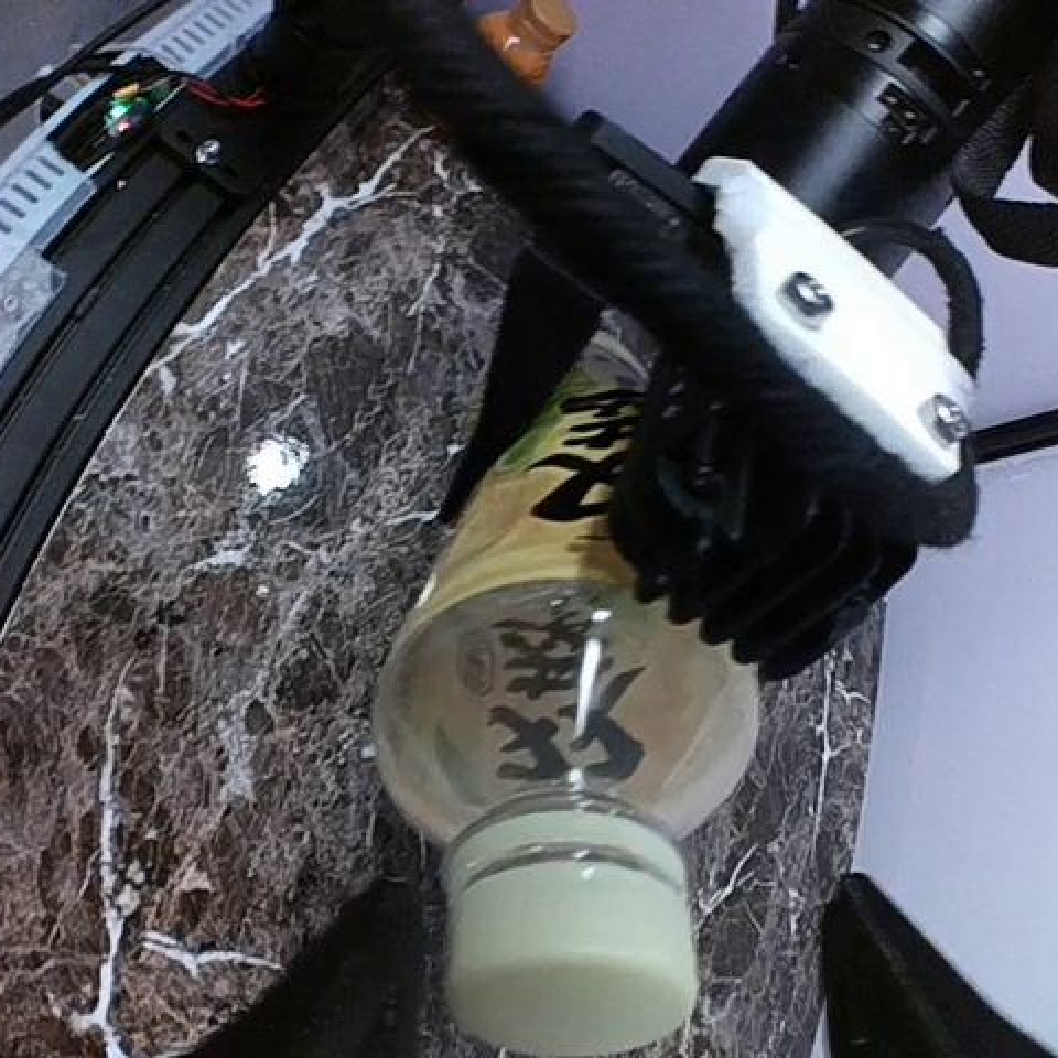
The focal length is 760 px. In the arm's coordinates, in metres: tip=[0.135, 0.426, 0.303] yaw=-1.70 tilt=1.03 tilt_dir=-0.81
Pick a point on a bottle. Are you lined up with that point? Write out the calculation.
Bottle: pixel (563, 728)
Where the gripper would land if lowered vertically: (163, 772)
Error right in the image ≈ -0.011 m, after correcting for the viewing angle (in raw pixels, the point is right of the landing spot)
Error up in the image ≈ 0.026 m
Image right, in the arm's axes = (cos(yaw), sin(yaw)) = (cos(-1.70), sin(-1.70)) = (-0.129, -0.992)
Image up, in the arm's axes = (-sin(yaw), cos(yaw)) = (0.992, -0.129)
Move = error right · image right + error up · image up = -0.011 · (-0.129, -0.992) + 0.026 · (0.992, -0.129) = (0.027, 0.008) m
Goal = tip + move = (0.135, 0.426) + (0.027, 0.008) = (0.162, 0.434) m
Length of the move = √(0.027² + 0.008²) = 0.028 m
Lined up (within 0.02 m)? 0.028 ≥ 0.02, so no
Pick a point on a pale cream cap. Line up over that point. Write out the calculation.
Pale cream cap: pixel (571, 959)
Where the gripper would land if lowered vertically: (163, 772)
Error right in the image ≈ -0.022 m, after correcting for the viewing angle (in raw pixels, the point is right of the landing spot)
Error up in the image ≈ 0.000 m
Image right, in the arm's axes = (cos(yaw), sin(yaw)) = (cos(-1.70), sin(-1.70)) = (-0.129, -0.992)
Image up, in the arm's axes = (-sin(yaw), cos(yaw)) = (0.992, -0.129)
Move = error right · image right + error up · image up = -0.022 · (-0.129, -0.992) + 0.000 · (0.992, -0.129) = (0.003, 0.022) m
Goal = tip + move = (0.135, 0.426) + (0.003, 0.022) = (0.138, 0.448) m
Length of the move = √(0.003² + 0.022²) = 0.022 m
Lined up before the move (within 0.02 m)? 0.022 ≥ 0.02, so no
